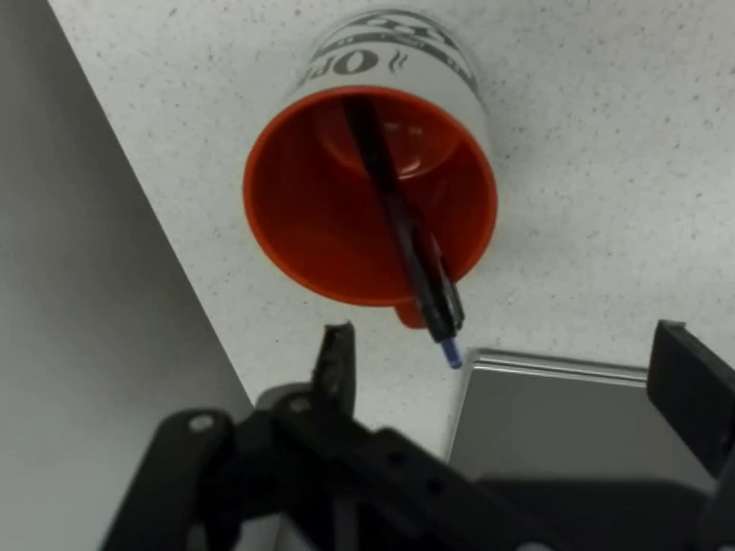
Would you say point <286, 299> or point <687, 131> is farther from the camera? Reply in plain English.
Point <286, 299>, it's more distant.
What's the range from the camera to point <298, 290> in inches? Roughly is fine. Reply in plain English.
Point <298, 290> sits about 13 in away.
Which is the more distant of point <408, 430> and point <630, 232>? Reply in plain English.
Point <408, 430> is further away.
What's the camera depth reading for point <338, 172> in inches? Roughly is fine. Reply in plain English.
Estimated at 11 in.
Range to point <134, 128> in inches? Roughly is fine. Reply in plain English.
The camera is 11 in from point <134, 128>.
